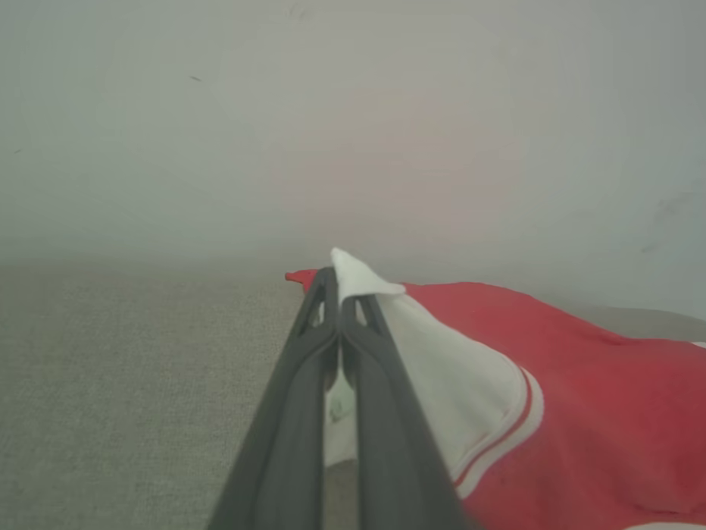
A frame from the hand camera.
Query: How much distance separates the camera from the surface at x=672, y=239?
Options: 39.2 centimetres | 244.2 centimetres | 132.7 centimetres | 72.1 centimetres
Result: 72.1 centimetres
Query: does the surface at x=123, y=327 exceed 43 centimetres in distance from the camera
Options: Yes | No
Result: No
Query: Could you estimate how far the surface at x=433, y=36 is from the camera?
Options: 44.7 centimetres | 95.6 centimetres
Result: 44.7 centimetres
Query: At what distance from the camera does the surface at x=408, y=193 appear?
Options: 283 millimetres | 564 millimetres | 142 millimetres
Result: 564 millimetres
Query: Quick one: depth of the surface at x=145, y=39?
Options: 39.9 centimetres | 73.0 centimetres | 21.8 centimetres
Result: 39.9 centimetres
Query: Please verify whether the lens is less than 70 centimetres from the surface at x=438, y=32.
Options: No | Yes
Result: Yes
